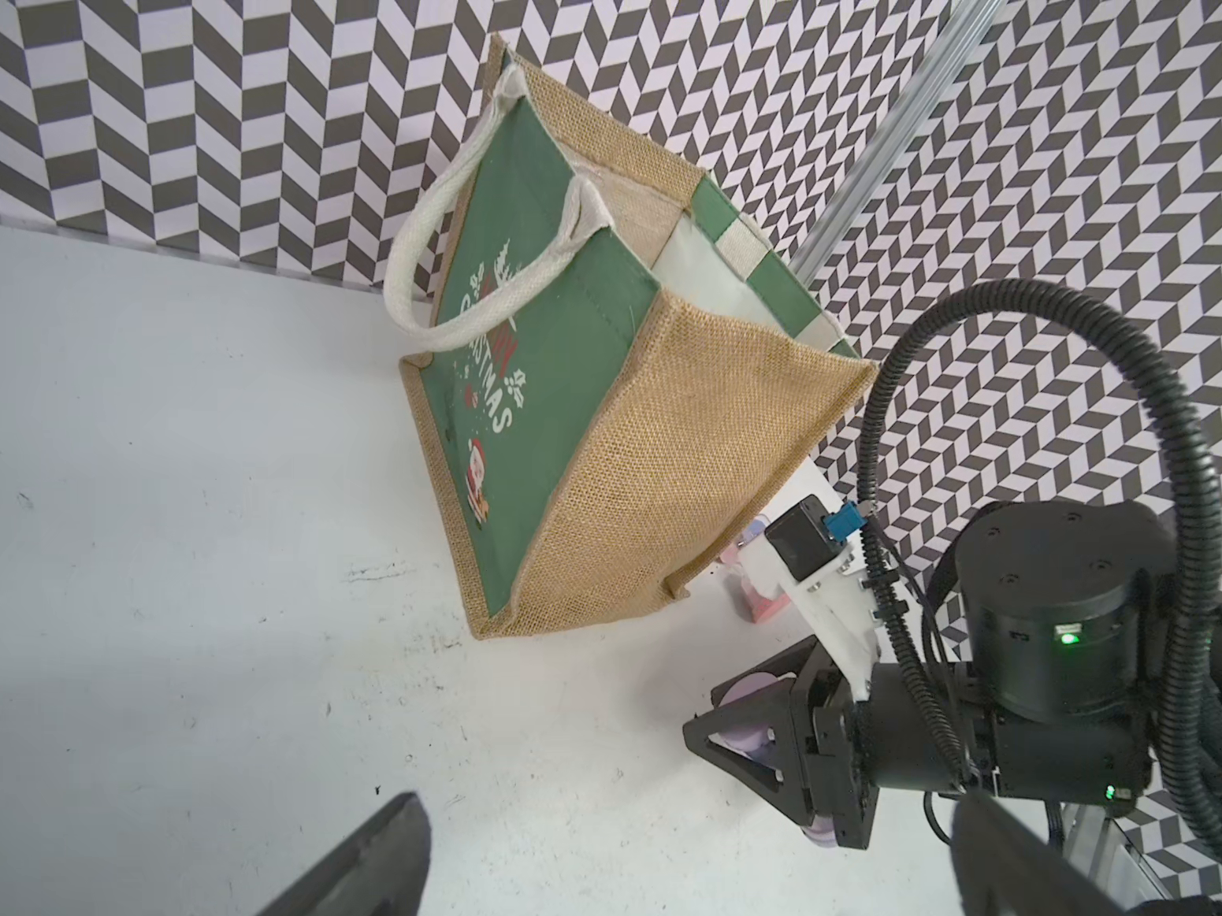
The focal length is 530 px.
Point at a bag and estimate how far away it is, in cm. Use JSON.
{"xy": [629, 388], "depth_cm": 23.3}
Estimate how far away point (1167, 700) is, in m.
0.174
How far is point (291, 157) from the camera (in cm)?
40.1
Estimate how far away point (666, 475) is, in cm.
29.5
